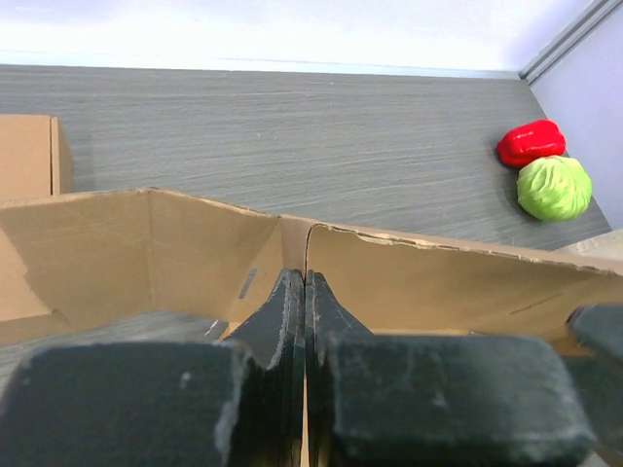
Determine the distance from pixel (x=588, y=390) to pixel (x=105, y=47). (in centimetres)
56.1 cm

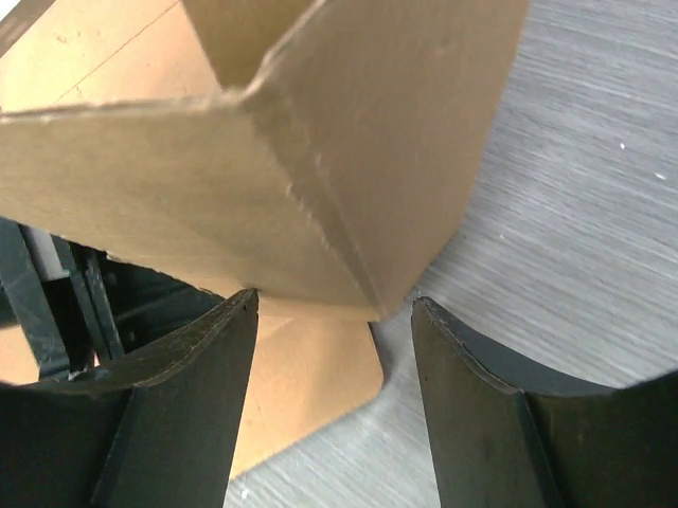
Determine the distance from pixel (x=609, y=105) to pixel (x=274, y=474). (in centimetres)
25.4 cm

